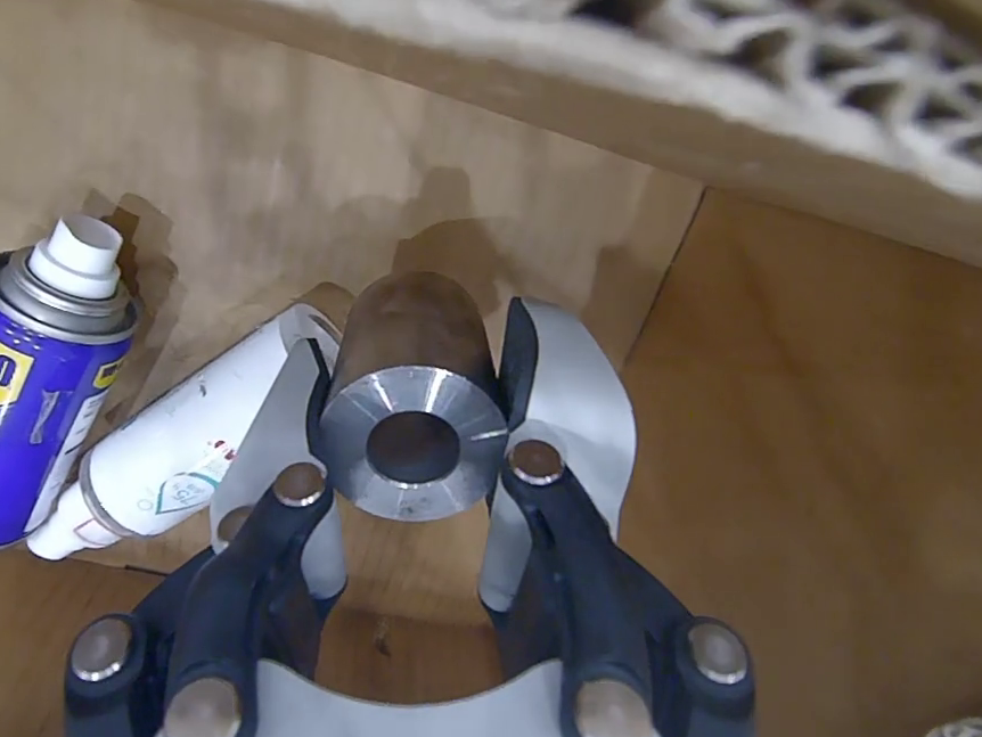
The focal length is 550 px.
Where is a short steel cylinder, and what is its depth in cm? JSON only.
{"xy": [419, 423], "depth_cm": 10.3}
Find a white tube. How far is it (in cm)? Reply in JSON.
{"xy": [178, 445], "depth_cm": 16.4}
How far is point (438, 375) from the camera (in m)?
0.100
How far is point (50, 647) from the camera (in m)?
0.192
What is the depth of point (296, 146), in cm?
16.8
